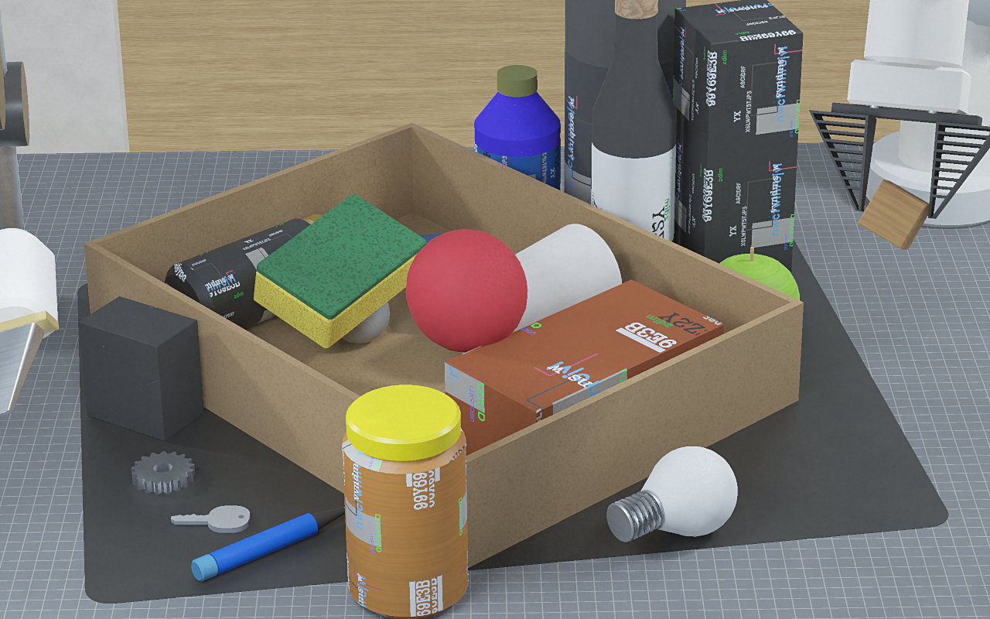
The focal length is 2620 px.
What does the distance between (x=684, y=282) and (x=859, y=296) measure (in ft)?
0.533

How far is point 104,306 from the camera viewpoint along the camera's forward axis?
5.715 ft

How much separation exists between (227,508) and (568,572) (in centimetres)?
22.4

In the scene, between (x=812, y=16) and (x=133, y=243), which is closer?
(x=133, y=243)

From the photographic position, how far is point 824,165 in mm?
2099

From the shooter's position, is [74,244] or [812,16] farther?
[812,16]

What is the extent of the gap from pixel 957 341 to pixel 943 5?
0.391 m

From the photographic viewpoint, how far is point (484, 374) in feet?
5.469

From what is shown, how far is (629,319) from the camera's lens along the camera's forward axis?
68.11 inches

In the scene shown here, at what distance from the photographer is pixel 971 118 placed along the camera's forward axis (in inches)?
59.70

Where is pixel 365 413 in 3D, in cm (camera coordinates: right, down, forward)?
(-7.5, 6.0, 151.2)

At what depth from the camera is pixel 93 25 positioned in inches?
116.95

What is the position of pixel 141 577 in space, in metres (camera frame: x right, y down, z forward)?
(-0.214, 0.163, 1.587)

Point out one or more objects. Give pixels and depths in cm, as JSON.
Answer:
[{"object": "marker", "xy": [262, 544], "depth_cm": 159.8}, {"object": "gear", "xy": [163, 473], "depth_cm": 167.8}]

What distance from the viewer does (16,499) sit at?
5.470 ft

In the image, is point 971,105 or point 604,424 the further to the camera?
point 971,105

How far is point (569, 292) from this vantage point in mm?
1799

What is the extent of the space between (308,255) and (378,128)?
2.304m
